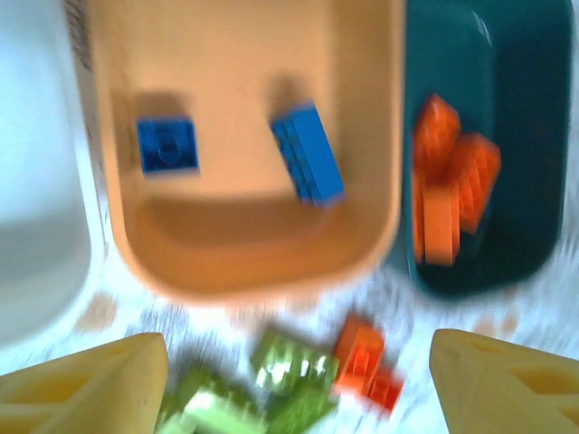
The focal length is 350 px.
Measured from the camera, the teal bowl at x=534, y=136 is 12 inches away.
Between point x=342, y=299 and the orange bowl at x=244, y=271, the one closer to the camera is the orange bowl at x=244, y=271.
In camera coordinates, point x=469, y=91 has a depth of 12 inches.
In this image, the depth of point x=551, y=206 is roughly 12 inches.
